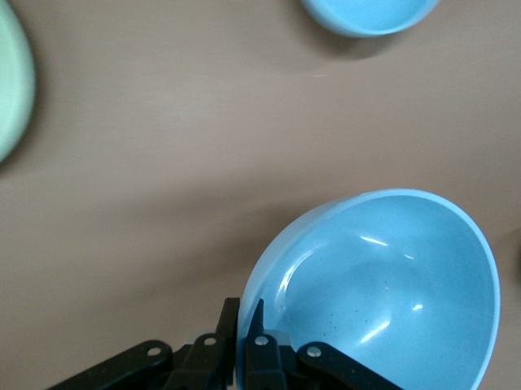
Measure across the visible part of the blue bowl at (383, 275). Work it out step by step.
Physical span: about 12.2 cm
Opposite edges: (246, 288), (499, 290)
Span in pixels = sqrt((499 - 246)^2 + (290 - 288)^2) = 253 px
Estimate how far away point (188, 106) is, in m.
0.296
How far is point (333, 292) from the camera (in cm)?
17.4
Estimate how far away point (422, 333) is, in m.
0.172
